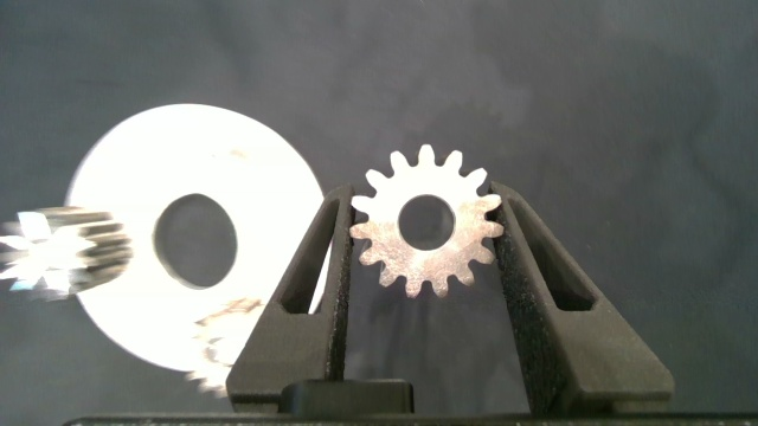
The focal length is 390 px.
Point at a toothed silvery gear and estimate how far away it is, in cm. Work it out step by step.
Position in the image: (428, 179)
Opposite edges: (426, 144), (426, 279)
Size in pixels = 279 - 144 = 135 px
Actual size ≈ 3.6 cm
Depth = focal length · actual size / size in pixels = 390 · 3.6 / 135 = 10.4 cm
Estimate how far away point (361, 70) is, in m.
0.19
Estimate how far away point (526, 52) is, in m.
0.19
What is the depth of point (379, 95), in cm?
19.3
